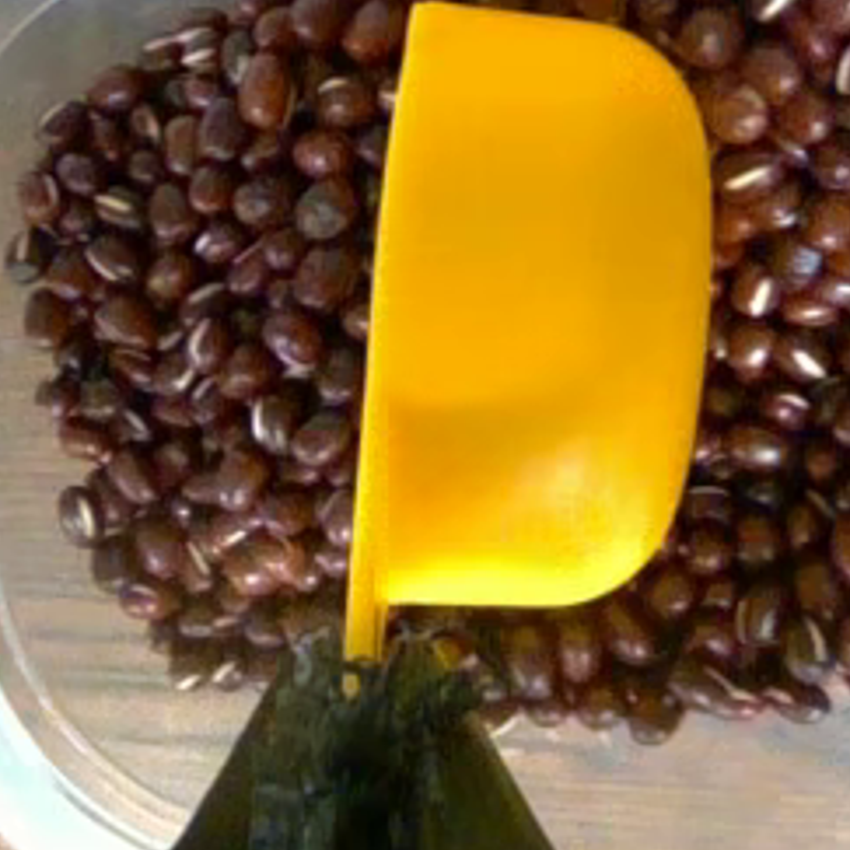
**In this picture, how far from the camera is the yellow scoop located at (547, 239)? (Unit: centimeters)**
9.8 centimeters

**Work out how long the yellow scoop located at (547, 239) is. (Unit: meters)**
0.055 meters

